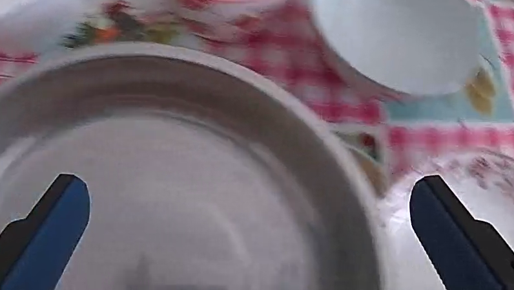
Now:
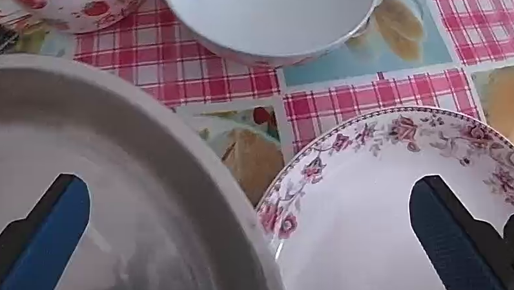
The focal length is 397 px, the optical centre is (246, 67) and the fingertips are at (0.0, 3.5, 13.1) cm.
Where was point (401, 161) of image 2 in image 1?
[471, 195]
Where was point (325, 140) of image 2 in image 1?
[419, 167]
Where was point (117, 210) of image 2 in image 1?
[253, 205]
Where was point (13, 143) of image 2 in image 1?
[152, 125]
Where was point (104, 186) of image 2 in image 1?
[243, 181]
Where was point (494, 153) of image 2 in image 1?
out of view
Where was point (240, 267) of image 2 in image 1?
[361, 270]
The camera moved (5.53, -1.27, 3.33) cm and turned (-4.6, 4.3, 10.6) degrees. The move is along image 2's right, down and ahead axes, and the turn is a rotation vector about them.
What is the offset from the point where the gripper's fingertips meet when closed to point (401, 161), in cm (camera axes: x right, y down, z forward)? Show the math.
Same point in image 1: (471, 195)
Lens distortion: too large to triangulate
Depth ≈ 19.6 cm
Right of the camera ≈ 8.3 cm
Down from the camera ≈ 5.0 cm
Offset = (right, down, depth) − fingertips = (8.3, 5.0, 19.6) − (0.0, 3.5, 13.1) = (8.3, 1.5, 6.5) cm
Between the fingers? no
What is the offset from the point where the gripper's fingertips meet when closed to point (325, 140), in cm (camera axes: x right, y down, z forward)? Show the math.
Same point in image 1: (419, 167)
Lens distortion: too large to triangulate
Depth ≈ 17.7 cm
Right of the camera = (x − centre x) × depth / focal length = (325 − 246) × 17.7 / 397 = 3.5 cm
Down from the camera = (y − centre y) × depth / focal length = (140 − 67) × 17.7 / 397 = 3.3 cm
Offset = (right, down, depth) − fingertips = (3.5, 3.3, 17.7) − (0.0, 3.5, 13.1) = (3.5, -0.2, 4.6) cm
Between the fingers? no
